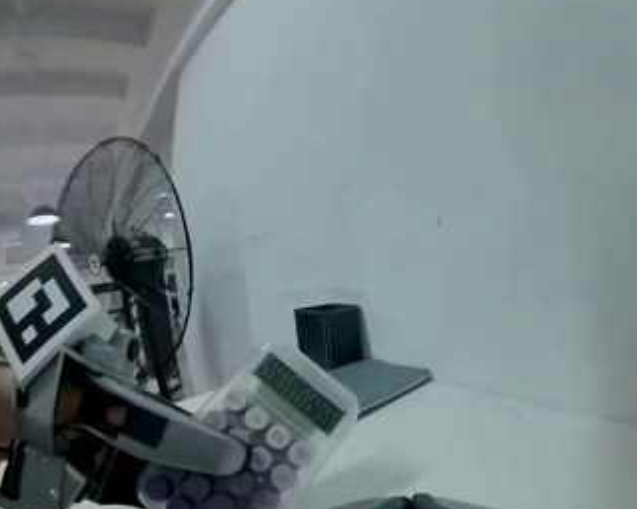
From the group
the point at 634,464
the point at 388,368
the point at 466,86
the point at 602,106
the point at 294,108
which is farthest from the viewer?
the point at 294,108

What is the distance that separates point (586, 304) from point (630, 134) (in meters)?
0.229

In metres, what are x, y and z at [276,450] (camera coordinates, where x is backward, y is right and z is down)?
(-0.173, -0.034, 0.123)

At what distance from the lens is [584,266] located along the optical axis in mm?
288

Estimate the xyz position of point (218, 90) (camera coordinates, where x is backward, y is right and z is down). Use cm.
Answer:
(-128.7, -42.9, -68.2)

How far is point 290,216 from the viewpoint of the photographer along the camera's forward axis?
80.7 cm

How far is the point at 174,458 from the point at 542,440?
37.0 centimetres

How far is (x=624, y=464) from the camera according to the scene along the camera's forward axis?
0.154m

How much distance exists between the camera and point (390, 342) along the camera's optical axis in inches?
21.24

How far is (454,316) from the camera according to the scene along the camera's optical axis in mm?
435

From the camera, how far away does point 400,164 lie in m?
0.534

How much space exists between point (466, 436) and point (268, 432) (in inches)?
10.19

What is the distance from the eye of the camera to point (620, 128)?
0.861 ft

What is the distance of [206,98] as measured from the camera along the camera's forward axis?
140.9cm

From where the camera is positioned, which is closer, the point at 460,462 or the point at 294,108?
the point at 460,462

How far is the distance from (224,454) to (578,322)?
41.1 centimetres

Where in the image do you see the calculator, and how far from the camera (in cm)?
(256, 428), 17.9 cm

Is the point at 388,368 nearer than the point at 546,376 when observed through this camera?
No
